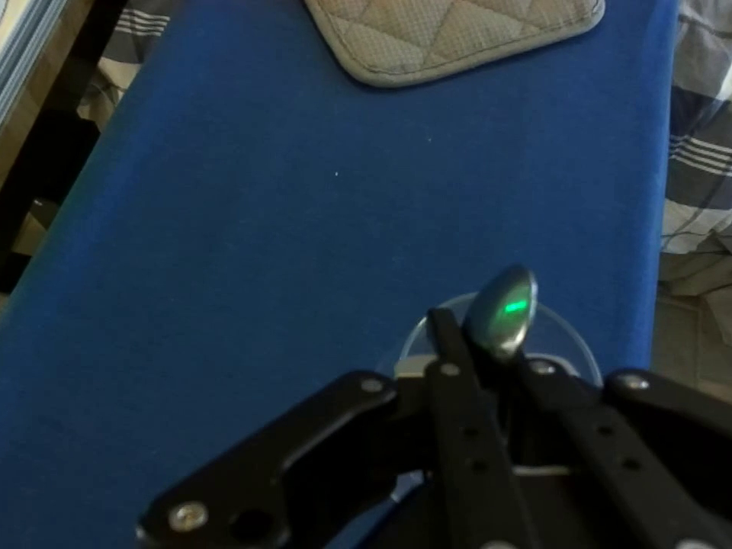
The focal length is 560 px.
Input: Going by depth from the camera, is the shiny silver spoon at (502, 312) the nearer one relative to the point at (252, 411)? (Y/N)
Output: Y
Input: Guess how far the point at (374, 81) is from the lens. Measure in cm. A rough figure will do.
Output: ~36cm
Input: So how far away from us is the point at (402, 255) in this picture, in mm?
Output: ~318mm
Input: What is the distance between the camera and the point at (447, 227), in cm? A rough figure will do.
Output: ~33cm
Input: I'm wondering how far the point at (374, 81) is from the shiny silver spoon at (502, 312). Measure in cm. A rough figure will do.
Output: ~25cm
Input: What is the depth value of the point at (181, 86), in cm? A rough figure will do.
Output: ~35cm
